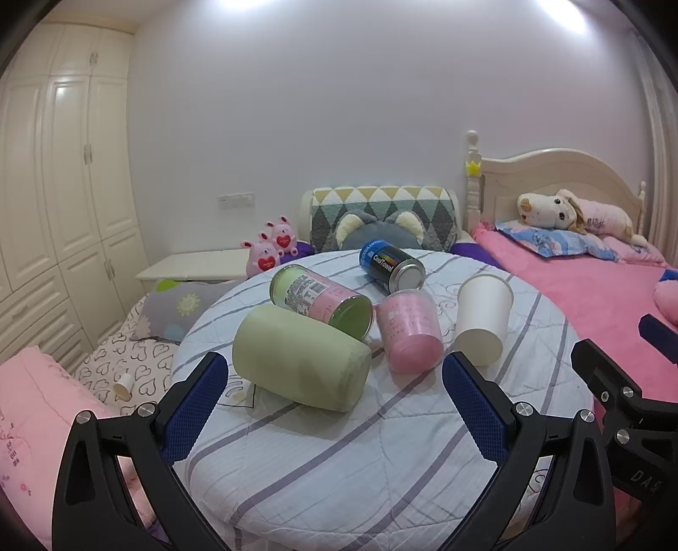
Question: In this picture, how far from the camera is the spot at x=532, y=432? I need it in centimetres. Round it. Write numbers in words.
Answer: five centimetres

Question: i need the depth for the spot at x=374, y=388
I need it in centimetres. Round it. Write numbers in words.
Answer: twenty-three centimetres

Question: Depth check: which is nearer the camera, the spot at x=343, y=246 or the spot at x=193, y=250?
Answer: the spot at x=343, y=246

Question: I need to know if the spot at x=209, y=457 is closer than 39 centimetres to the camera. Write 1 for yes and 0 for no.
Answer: 1

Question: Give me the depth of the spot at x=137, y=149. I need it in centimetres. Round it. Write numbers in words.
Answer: one hundred thirty centimetres

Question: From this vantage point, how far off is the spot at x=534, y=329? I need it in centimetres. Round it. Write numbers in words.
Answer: twenty-six centimetres

